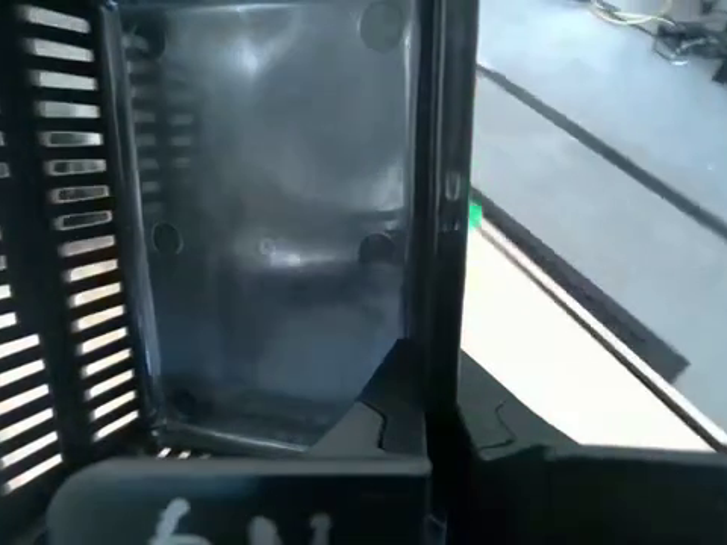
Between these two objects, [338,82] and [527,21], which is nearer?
[338,82]

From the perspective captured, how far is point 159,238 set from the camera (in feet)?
0.600

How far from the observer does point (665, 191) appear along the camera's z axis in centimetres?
187.3

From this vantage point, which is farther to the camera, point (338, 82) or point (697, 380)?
point (697, 380)

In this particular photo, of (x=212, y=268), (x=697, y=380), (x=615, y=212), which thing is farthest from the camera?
(x=615, y=212)

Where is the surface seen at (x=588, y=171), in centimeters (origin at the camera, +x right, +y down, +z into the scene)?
(89.5, -40.1, 192.7)

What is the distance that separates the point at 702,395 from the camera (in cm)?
137.2

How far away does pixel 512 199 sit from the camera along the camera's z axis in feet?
5.988

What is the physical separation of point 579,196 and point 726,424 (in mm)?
901

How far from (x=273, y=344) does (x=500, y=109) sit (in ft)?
7.254

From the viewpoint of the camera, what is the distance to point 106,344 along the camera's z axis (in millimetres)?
177

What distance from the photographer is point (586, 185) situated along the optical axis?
1.880m

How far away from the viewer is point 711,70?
2.394m

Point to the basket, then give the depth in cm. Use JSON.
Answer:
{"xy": [391, 401], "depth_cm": 7.2}

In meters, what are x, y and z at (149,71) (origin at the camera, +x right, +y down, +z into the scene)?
(-0.077, -0.072, 0.174)

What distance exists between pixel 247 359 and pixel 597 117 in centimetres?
235.4

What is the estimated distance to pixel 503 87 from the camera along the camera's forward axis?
2.257 meters

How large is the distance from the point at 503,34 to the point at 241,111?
276.4 cm
